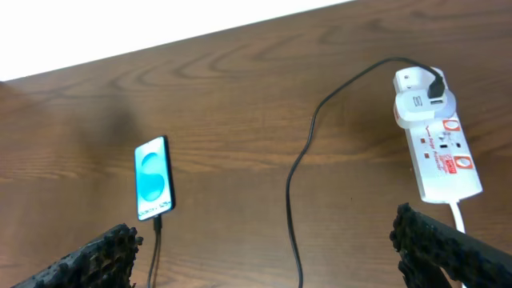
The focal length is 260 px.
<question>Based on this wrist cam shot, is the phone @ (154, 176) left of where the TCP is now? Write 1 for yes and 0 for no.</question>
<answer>1</answer>
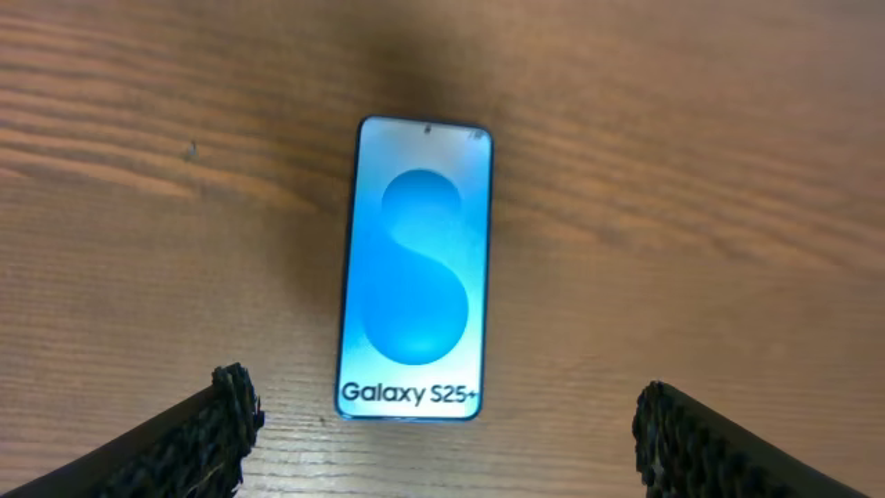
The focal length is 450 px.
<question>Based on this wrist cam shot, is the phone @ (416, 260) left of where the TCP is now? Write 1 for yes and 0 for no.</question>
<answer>1</answer>
